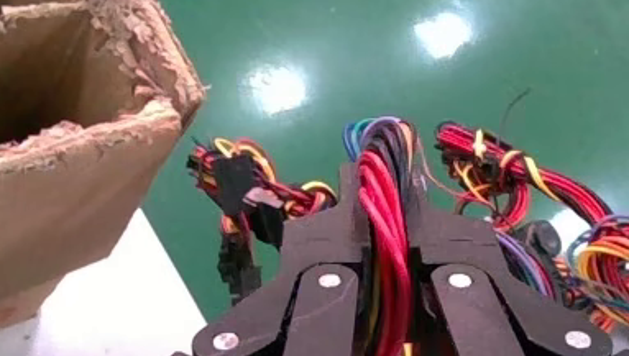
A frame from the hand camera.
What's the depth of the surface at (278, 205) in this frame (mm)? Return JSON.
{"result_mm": 256}
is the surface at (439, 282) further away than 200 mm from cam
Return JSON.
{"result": false}
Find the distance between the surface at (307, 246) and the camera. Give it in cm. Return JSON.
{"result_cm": 12.8}
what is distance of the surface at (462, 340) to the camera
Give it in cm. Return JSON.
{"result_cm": 9.9}
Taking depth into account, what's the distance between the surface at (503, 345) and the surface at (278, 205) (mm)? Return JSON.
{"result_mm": 164}
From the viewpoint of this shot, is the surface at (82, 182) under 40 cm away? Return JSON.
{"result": true}
